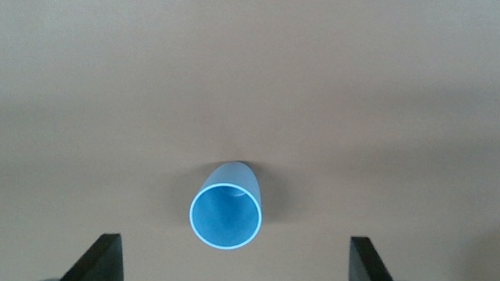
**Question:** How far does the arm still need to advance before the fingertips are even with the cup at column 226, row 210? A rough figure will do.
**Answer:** 0.31 m

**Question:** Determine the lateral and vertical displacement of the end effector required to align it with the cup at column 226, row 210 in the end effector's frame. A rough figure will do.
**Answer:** 0.04 m left, 0.11 m down

